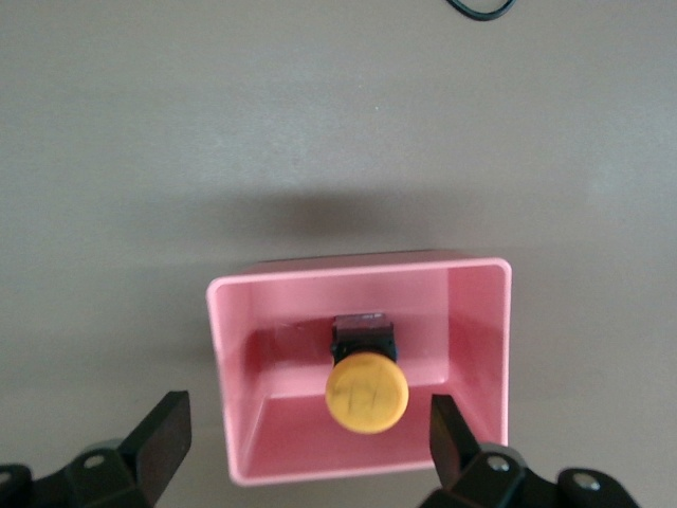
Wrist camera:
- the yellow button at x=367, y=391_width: 1.5 inches.
